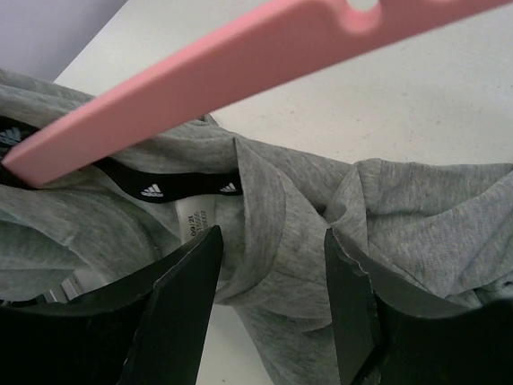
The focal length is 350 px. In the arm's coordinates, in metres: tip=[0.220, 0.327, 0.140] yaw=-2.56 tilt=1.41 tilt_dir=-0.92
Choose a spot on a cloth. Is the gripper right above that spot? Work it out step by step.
Cloth: pixel (481, 233)
Where the gripper would land: (272, 237)
Error right in the image ≈ 0.089 m
Error up in the image ≈ 0.018 m
Image right, in the arm's axes = (cos(yaw), sin(yaw)) = (cos(-2.56), sin(-2.56)) = (-0.836, -0.549)
Image up, in the arm's axes = (-sin(yaw), cos(yaw)) = (0.549, -0.836)
Move = error right × image right + error up × image up = 0.089 × (-0.836, -0.549) + 0.018 × (0.549, -0.836) = (-0.065, -0.064) m
Goal = tip + move = (0.220, 0.327) + (-0.065, -0.064) = (0.155, 0.263) m
Distance to move = √((-0.065)² + (-0.064)²) = 0.091 m
Lined up (within 0.02 m)? 0.091 ≥ 0.02, so no
